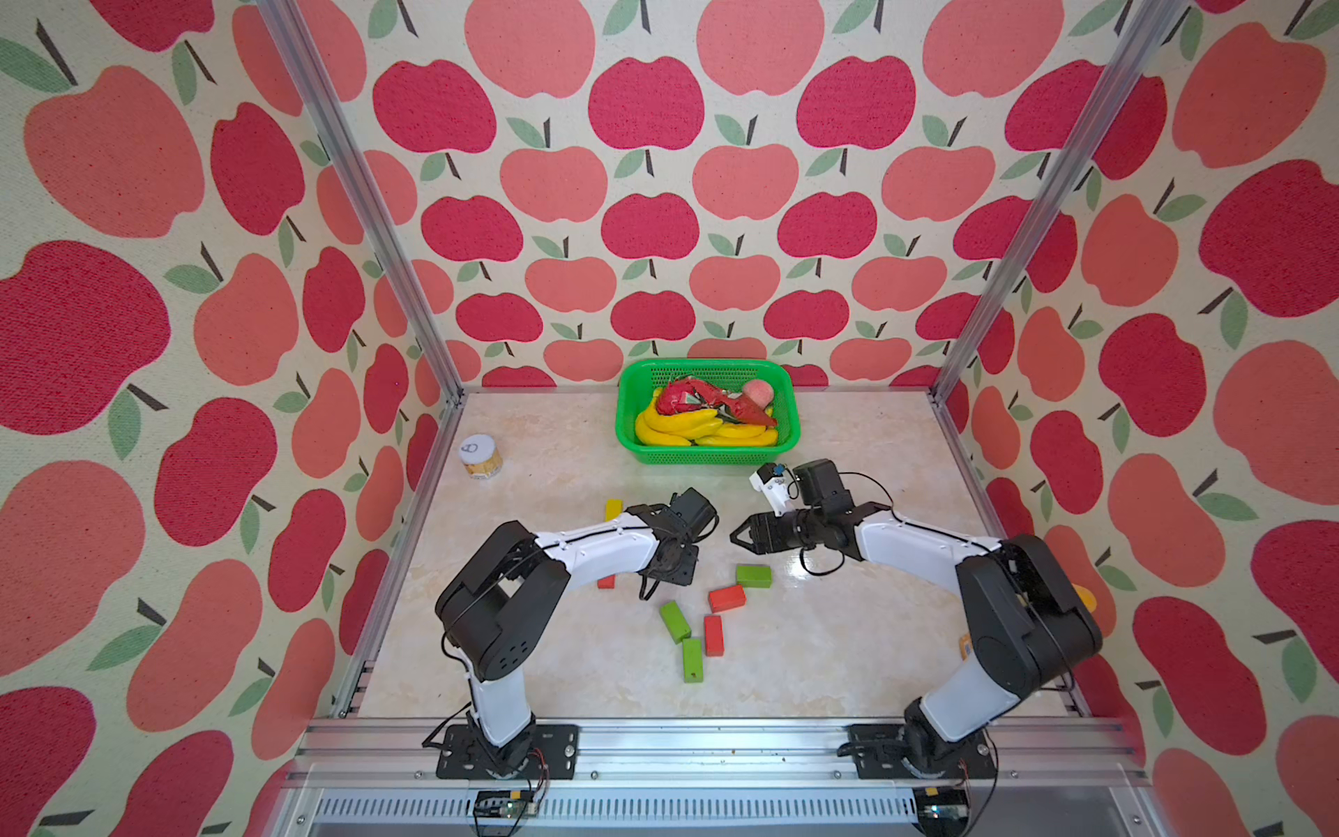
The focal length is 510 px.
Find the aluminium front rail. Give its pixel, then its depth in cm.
(1107, 791), 73.0 cm
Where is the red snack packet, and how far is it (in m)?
(679, 396), 1.104 m
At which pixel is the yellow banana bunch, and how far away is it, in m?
(707, 428), 1.049 m
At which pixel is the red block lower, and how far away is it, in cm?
(713, 625), 86.3 cm
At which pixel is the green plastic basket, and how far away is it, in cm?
(637, 379), 115.3 cm
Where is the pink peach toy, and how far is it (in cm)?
(762, 391), 113.5 cm
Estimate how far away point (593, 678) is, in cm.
82.9
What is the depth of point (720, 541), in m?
0.98
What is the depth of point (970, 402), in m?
1.17
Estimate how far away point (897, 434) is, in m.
1.15
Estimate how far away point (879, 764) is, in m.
0.75
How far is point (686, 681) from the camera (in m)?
0.82
